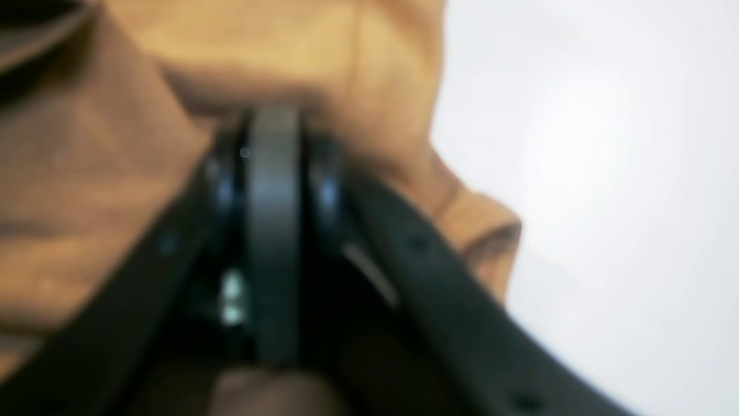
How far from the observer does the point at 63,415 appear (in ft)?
0.174

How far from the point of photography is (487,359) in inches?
2.54

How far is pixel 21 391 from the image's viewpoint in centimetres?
5.5

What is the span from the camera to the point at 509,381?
6.2cm

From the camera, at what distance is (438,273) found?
7.8 cm
